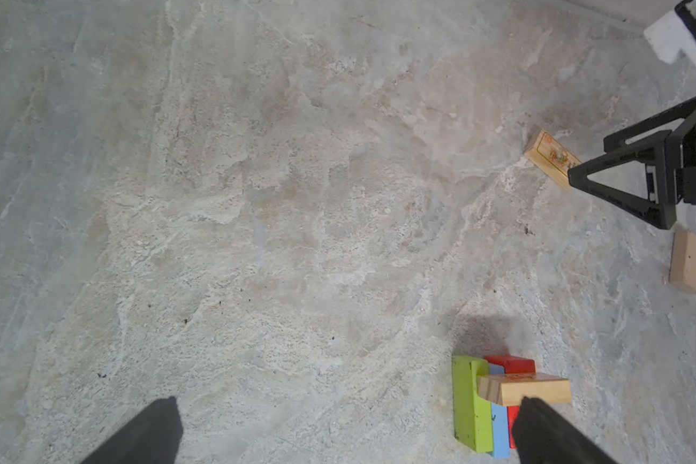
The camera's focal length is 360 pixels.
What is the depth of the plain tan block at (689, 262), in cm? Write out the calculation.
True span ~ 6.3 cm
Edges: (686, 291), (693, 232)
Span in the image = sqrt((693 - 686)**2 + (291 - 232)**2) = 59 px
Distance = focal length * true span / span in the image = 360 * 6.3 / 59 = 38.4 cm
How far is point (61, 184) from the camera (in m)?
0.259
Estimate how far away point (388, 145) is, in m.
0.337
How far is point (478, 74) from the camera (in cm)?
38.5
